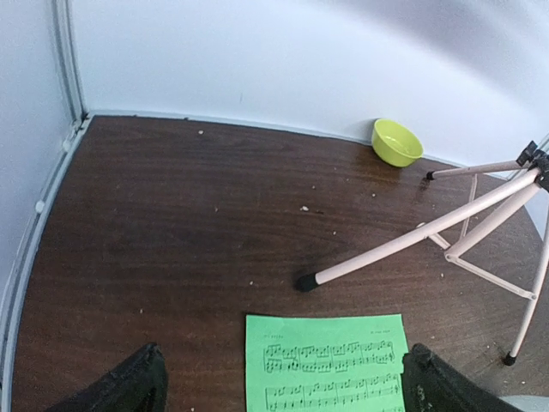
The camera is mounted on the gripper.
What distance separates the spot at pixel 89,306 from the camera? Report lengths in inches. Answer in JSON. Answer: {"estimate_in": 10.1}
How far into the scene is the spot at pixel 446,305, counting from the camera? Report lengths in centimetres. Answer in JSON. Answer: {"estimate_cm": 38.3}
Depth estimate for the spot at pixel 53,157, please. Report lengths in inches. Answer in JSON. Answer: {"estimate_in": 14.3}
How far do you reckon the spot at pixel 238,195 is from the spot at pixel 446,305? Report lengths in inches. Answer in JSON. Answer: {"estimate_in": 14.1}
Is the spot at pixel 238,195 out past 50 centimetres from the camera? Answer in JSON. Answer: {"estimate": false}
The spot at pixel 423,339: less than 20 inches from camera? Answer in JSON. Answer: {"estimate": true}
